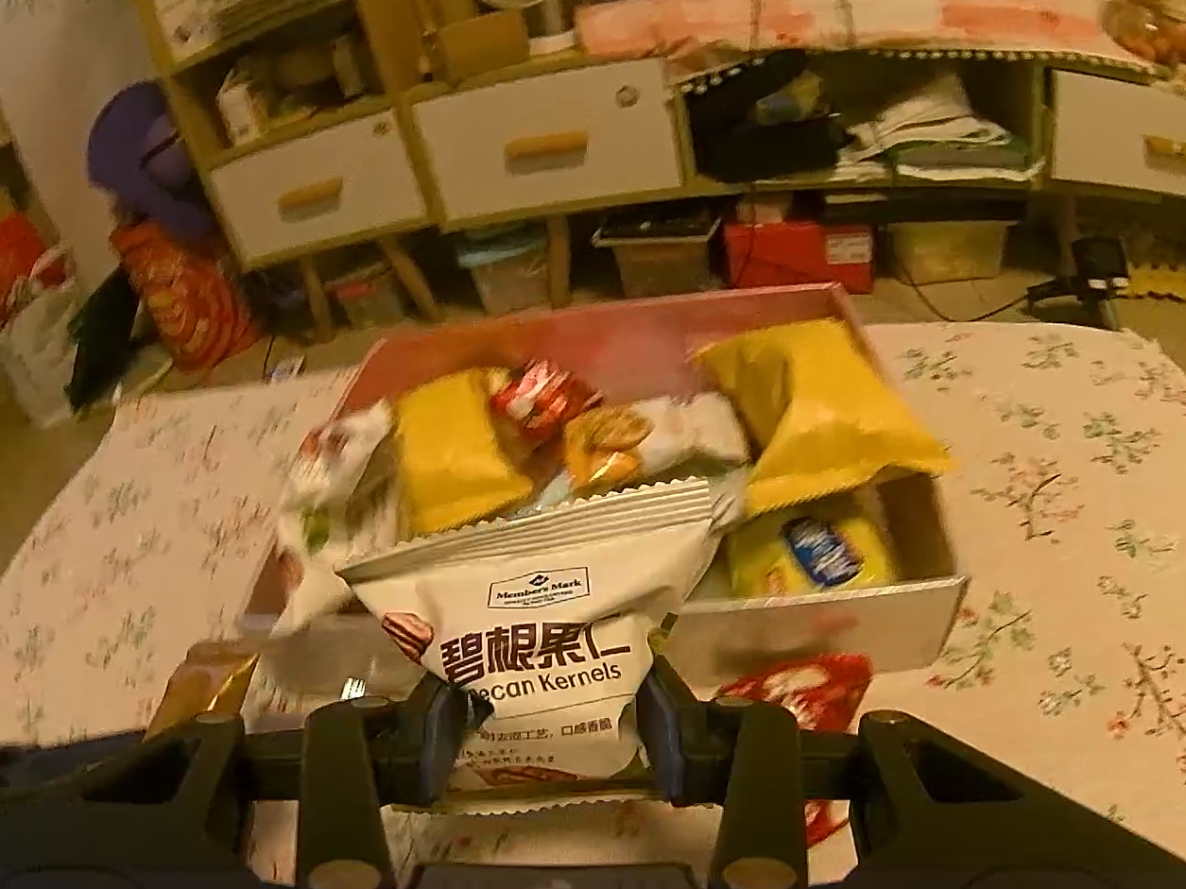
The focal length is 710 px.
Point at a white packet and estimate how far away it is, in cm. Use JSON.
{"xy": [542, 610], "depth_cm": 12.6}
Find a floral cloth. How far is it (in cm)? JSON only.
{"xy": [1130, 649], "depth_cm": 19.1}
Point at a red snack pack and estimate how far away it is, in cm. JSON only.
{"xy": [542, 397], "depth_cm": 31.7}
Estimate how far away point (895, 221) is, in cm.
88.5
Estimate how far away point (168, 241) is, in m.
1.134
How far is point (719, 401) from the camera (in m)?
0.288
